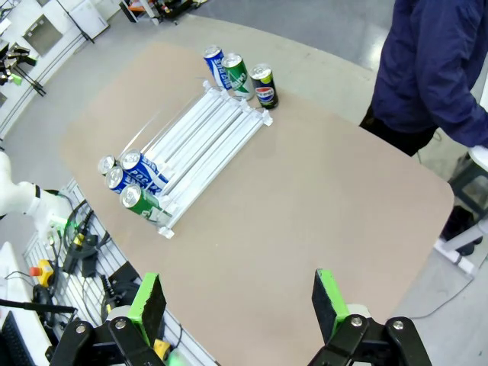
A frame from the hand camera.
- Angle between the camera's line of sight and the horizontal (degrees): 61
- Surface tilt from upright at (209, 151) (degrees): 90
